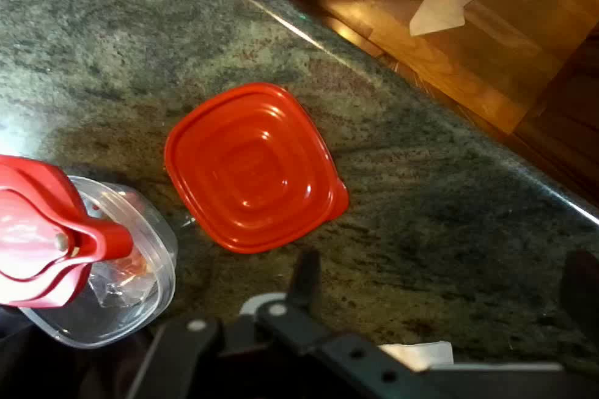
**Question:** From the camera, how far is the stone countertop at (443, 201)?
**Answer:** 44.5 cm, roughly.

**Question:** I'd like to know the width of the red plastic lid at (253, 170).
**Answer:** About 15.9 cm, judging by the image.

